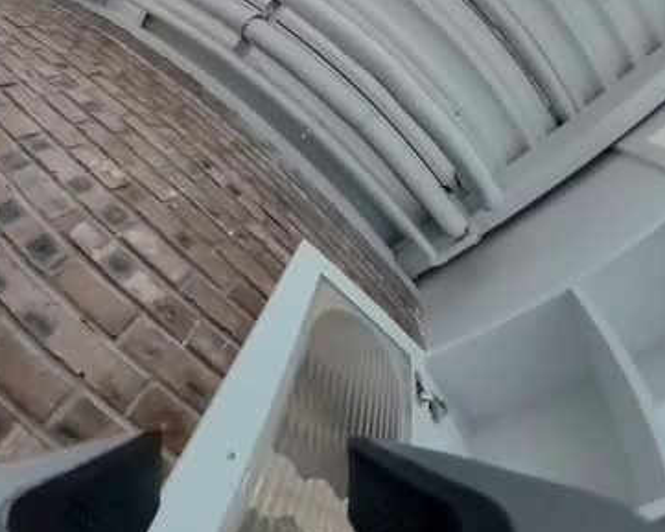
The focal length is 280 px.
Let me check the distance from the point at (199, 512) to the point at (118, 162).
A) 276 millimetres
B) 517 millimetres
B) 517 millimetres
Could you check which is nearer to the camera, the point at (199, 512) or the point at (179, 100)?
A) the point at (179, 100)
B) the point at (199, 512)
B) the point at (199, 512)
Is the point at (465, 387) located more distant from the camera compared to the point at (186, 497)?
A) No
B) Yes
B) Yes
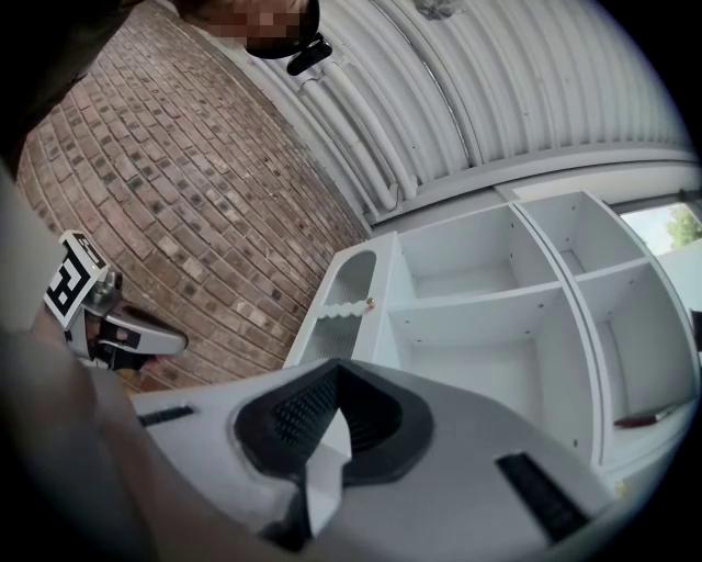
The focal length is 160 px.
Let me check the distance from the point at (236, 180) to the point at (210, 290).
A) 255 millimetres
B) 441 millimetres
B) 441 millimetres
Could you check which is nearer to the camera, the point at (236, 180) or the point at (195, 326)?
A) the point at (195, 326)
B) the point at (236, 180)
A) the point at (195, 326)
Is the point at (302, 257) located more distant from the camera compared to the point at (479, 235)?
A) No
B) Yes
B) Yes
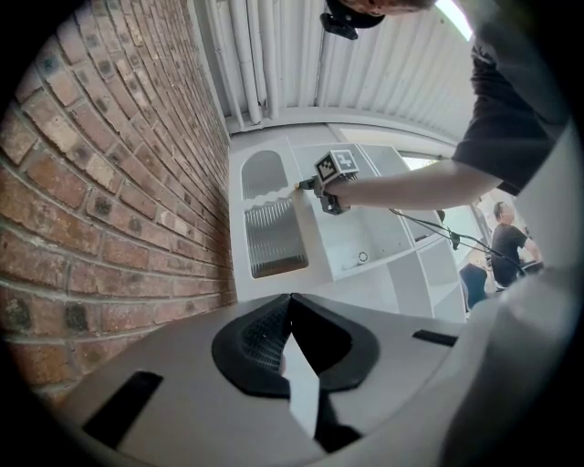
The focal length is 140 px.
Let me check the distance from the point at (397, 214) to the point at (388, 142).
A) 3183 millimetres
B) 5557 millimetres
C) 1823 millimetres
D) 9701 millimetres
C) 1823 millimetres
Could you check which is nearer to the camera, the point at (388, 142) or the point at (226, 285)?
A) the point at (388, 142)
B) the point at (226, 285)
B) the point at (226, 285)
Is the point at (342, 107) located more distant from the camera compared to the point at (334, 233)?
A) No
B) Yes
B) Yes
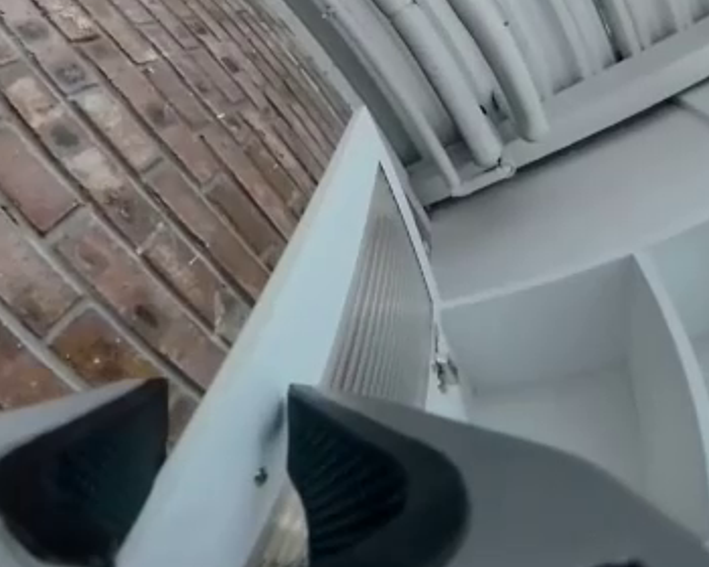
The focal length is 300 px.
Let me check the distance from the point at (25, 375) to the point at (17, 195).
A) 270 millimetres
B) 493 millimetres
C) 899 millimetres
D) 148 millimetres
D) 148 millimetres
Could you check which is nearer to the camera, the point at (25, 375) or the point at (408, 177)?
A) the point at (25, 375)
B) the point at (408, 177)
A) the point at (25, 375)
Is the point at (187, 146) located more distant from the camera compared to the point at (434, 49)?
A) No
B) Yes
A) No
